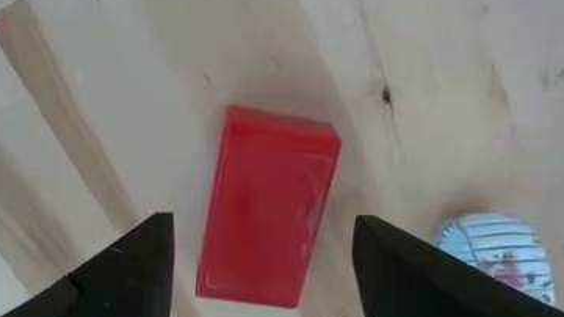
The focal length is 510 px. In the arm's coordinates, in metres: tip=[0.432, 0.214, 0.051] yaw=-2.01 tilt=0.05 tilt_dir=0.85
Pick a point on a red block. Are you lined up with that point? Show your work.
Red block: at (267, 204)
Where the gripper would land: (260, 163)
Offset right in the picture ≈ 0.003 m
Offset up in the picture ≈ -0.014 m
Picture right, in the arm's axes = (cos(yaw), sin(yaw)) = (cos(-2.01), sin(-2.01)) = (-0.425, -0.905)
Picture up, in the arm's axes = (-sin(yaw), cos(yaw)) = (0.905, -0.425)
Move = offset right · picture right + offset up · picture up = 0.003 · (-0.425, -0.905) + (-0.014) · (0.905, -0.425) = (-0.014, 0.003) m
Target = tip + move = (0.432, 0.214) + (-0.014, 0.003) = (0.418, 0.217) m
Distance to move = √((-0.014)² + 0.003²) = 0.014 m
Lined up (within 0.02 m)? 0.014 < 0.02, so yes
